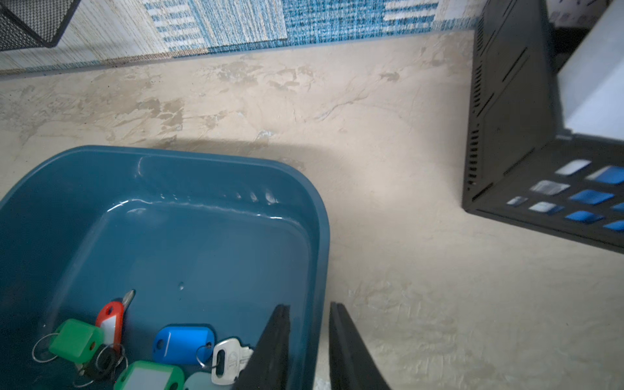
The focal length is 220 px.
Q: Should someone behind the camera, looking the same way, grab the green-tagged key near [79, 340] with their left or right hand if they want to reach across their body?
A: right
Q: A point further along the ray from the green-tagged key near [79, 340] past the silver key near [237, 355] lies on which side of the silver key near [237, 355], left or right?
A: right
